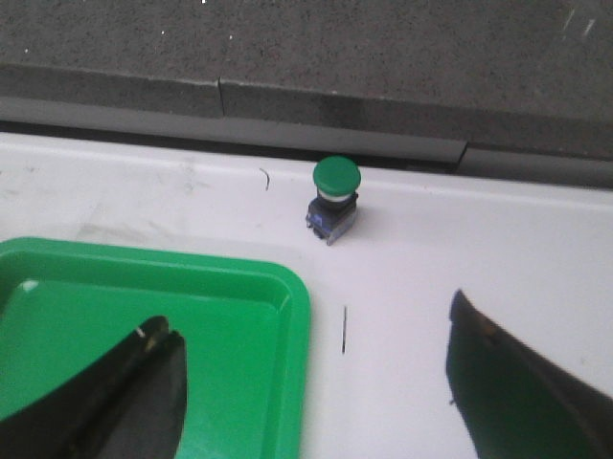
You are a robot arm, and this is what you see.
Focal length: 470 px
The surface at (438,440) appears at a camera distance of 34 cm.
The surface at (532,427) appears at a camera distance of 8 cm.
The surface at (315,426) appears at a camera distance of 34 cm.
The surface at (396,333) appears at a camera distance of 38 cm.
